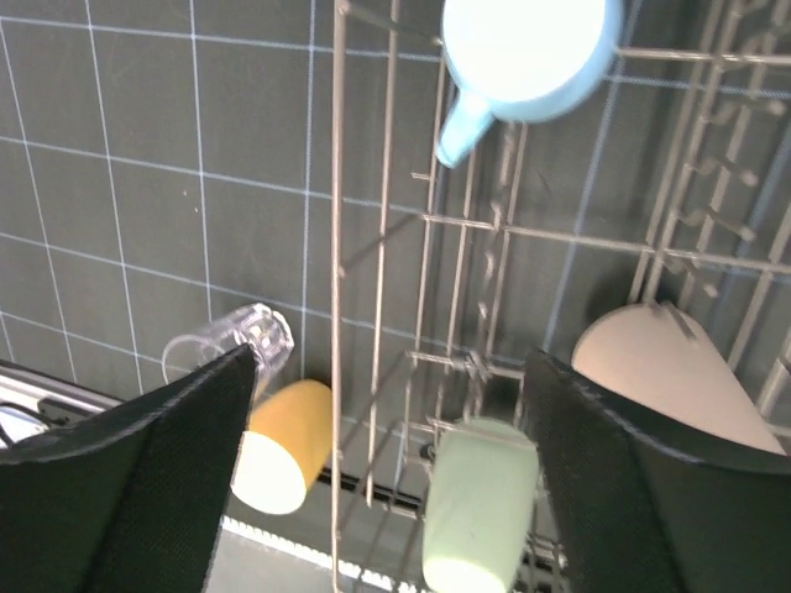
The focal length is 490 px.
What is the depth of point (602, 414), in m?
0.099
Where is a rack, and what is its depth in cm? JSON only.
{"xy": [701, 114], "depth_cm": 29.5}
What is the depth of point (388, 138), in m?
0.355
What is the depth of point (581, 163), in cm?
32.7
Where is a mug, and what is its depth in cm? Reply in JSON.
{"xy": [287, 439], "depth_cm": 38.4}
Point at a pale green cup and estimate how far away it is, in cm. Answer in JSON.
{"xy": [478, 509], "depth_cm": 30.6}
